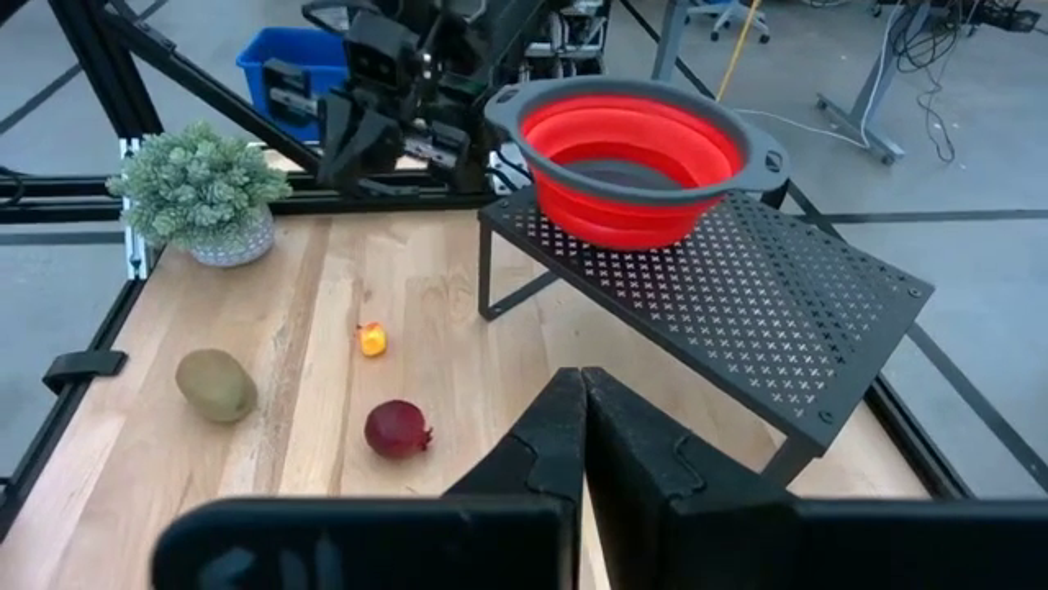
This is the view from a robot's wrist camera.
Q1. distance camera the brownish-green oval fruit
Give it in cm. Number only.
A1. 43.6

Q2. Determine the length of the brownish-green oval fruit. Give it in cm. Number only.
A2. 7.0

